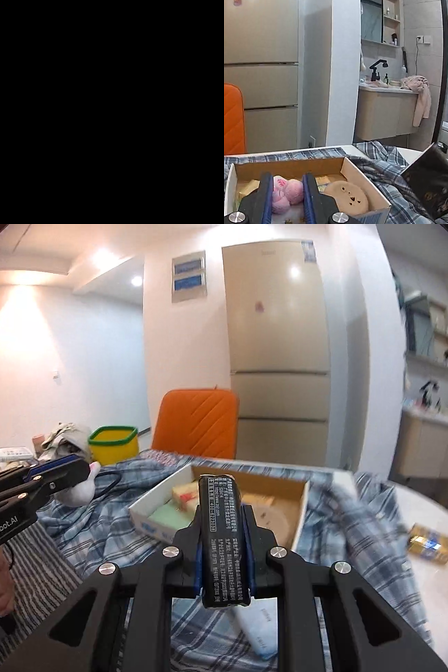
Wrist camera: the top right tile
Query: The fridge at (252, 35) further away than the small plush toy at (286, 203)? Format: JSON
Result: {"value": true}
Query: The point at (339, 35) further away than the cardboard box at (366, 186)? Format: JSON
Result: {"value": true}
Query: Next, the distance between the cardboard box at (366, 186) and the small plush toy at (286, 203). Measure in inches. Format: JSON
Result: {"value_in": 11.1}
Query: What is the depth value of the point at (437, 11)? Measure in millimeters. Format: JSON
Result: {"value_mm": 1783}
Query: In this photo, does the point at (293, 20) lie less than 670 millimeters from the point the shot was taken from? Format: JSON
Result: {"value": false}
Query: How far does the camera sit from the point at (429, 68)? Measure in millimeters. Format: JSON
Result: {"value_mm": 1981}
